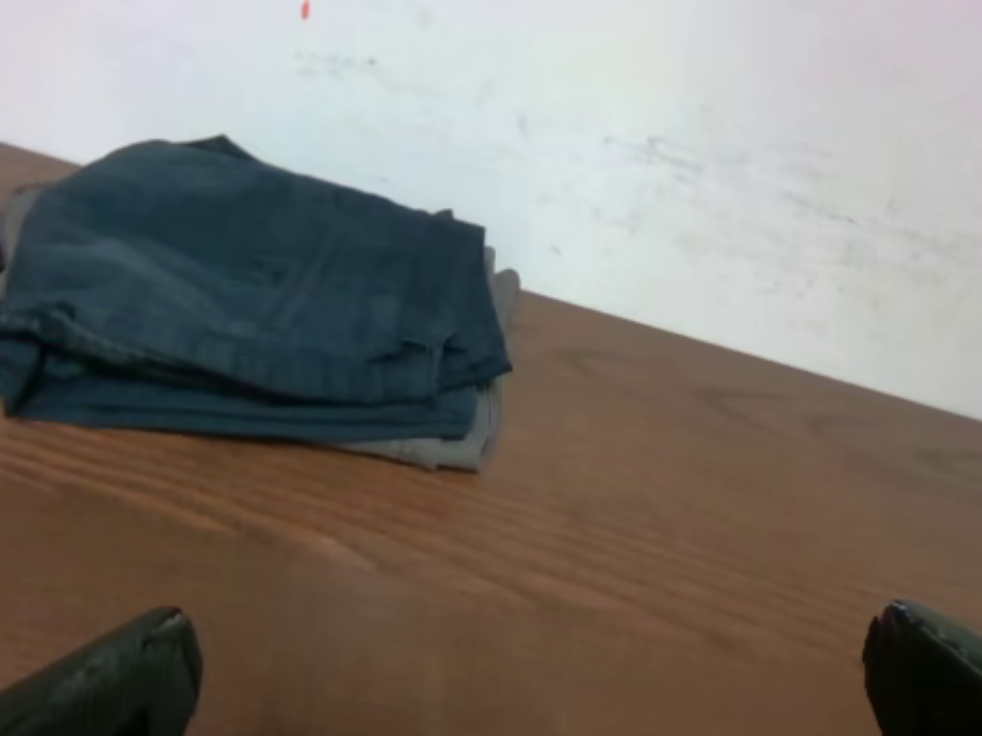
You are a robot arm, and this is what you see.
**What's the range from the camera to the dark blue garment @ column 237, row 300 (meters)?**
0.38 meters

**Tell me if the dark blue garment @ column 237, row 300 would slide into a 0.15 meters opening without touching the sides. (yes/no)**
No

